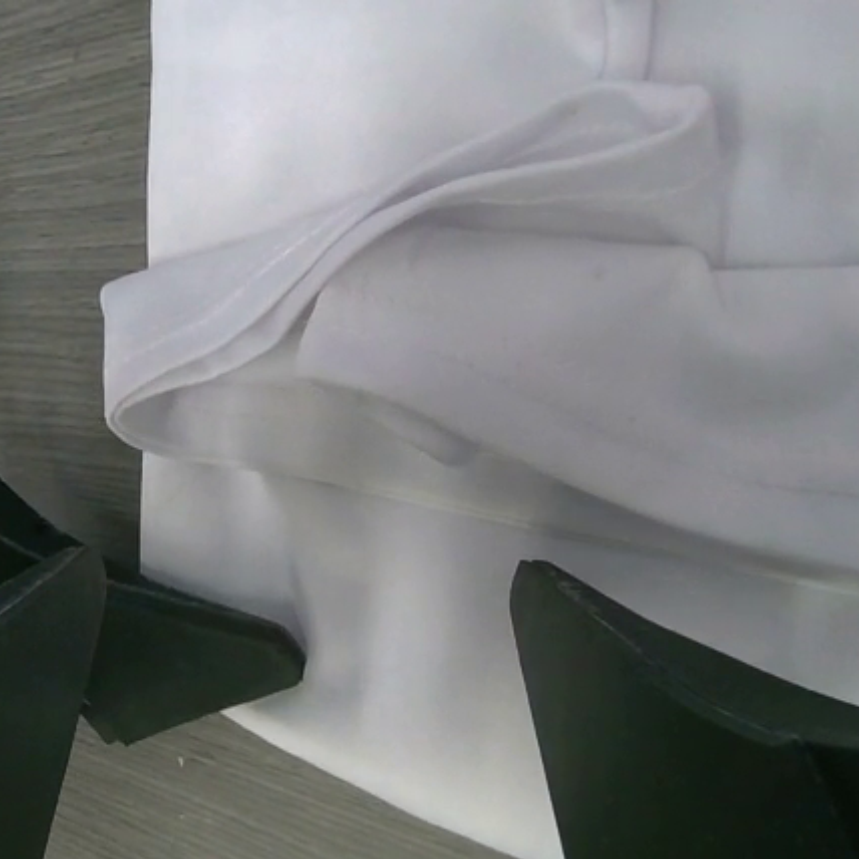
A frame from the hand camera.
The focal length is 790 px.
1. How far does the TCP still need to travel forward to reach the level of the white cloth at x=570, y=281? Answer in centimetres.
2.8 centimetres
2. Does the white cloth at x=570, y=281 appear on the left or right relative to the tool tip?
Right
